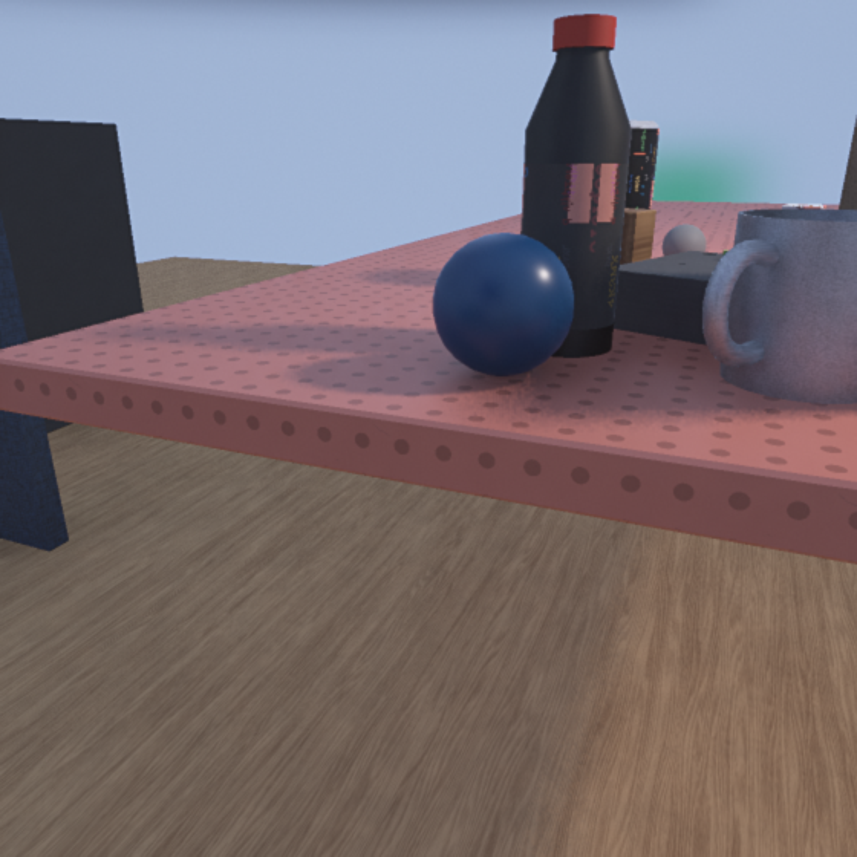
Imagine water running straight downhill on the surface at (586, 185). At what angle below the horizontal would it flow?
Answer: 90 deg
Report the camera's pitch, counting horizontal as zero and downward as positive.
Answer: 21 deg
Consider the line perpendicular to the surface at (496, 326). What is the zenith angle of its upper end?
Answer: 86 deg
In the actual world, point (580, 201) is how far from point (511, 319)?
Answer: 8.5 cm
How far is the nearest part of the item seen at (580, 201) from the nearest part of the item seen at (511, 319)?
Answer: 0.9 cm
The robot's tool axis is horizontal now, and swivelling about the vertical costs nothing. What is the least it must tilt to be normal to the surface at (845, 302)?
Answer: 1 deg
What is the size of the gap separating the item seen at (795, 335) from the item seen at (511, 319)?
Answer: 5.6 cm
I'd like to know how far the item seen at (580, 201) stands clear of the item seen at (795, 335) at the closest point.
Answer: 5.7 cm
